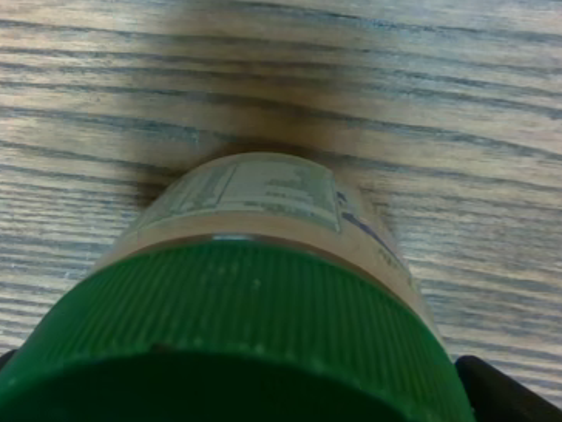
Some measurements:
[request] Checking: how far is the spot at (x=277, y=23) from the spot at (x=539, y=415)?
[A] 3.6 inches
[B] 2.5 inches
[C] 1.8 inches
[D] 5.1 inches
[reply] [A]
[request] Estimate depth: the spot at (x=277, y=23).
[A] 2.3 inches
[B] 4.5 inches
[C] 0.6 inches
[D] 1.2 inches
[reply] [B]
[request] Estimate how far from the lens the spot at (x=453, y=93) is.
[A] 3.2 inches
[B] 4.6 inches
[C] 6.7 inches
[D] 9.7 inches
[reply] [B]
[request] Is the spot at (x=451, y=286) nearer to the camera than the spot at (x=539, y=415), or the other way round?
[A] the spot at (x=539, y=415)
[B] the spot at (x=451, y=286)
[reply] [A]
[request] Checking: how far is the spot at (x=453, y=93) from the spot at (x=442, y=110)?
[reply] 0.2 inches
[request] I want to know how far the spot at (x=383, y=39) is from the camera.
[A] 1.4 inches
[B] 4.5 inches
[C] 2.5 inches
[D] 0.8 inches
[reply] [B]
[request] Okay, the spot at (x=442, y=110) versus the spot at (x=388, y=308): which one's closer to the camera?
[A] the spot at (x=388, y=308)
[B] the spot at (x=442, y=110)
[reply] [A]
